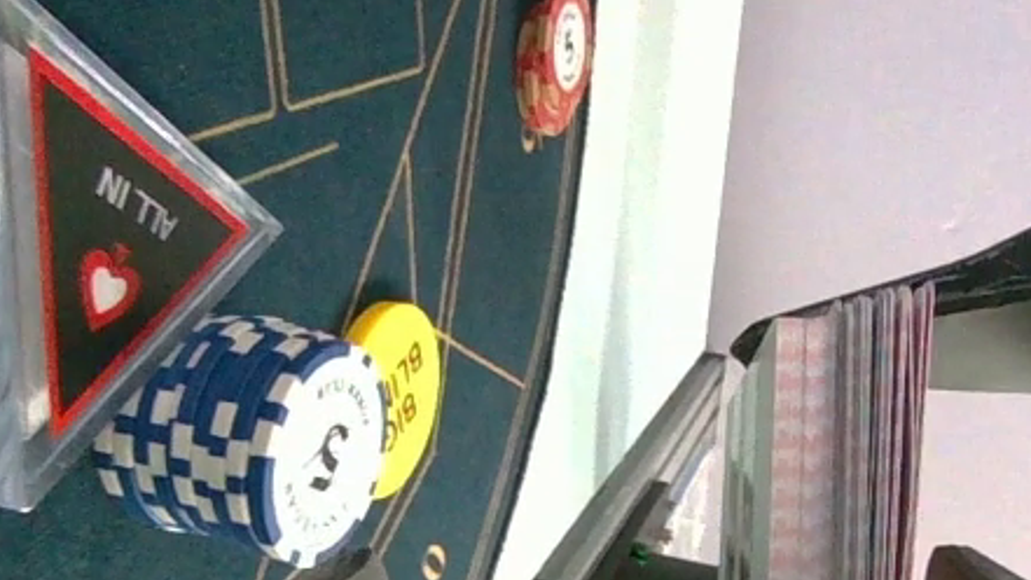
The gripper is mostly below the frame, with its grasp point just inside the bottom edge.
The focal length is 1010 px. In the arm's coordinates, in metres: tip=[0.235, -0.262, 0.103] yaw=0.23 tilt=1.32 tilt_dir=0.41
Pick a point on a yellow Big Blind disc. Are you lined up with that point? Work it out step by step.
Yellow Big Blind disc: pixel (391, 333)
Spot straight below the gripper: (277, 489)
Error right in the image ≈ 0.084 m
Error up in the image ≈ -0.030 m (measured parallel to the ground, though from here the point appears above the landing spot)
Image right, in the arm's axes = (cos(yaw), sin(yaw)) = (cos(0.23), sin(0.23)) = (0.974, 0.228)
Image up, in the arm's axes = (-sin(yaw), cos(yaw)) = (-0.228, 0.974)
Move = error right × image right + error up × image up = 0.084 × (0.974, 0.228) + (-0.030) × (-0.228, 0.974) = (0.089, -0.010) m
New position = tip + move = (0.235, -0.262) + (0.089, -0.010) = (0.324, -0.272) m
Length of the move = √(0.089² + (-0.010)²) = 0.090 m
Lined up (within 0.02 m)? 0.090 ≥ 0.02, so no
